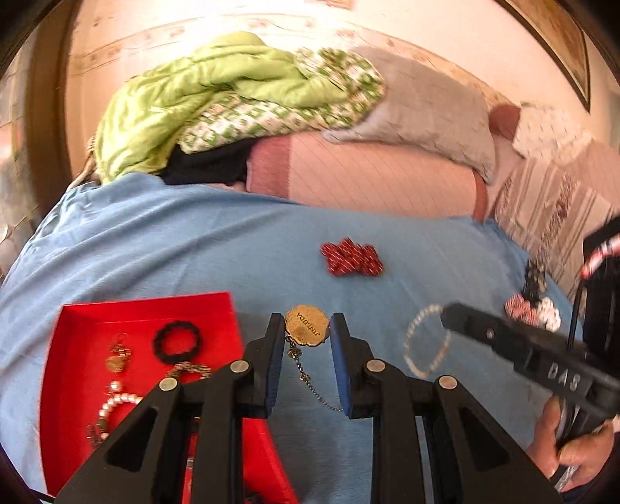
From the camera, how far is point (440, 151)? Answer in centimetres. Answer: It's 59.6 cm away.
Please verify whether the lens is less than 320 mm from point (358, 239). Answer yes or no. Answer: No
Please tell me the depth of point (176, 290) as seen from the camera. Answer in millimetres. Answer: About 284 mm.
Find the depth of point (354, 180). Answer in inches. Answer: Looks like 22.9 in.
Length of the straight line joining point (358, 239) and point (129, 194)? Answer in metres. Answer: Straight line: 0.541 m.
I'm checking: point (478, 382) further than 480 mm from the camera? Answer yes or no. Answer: No
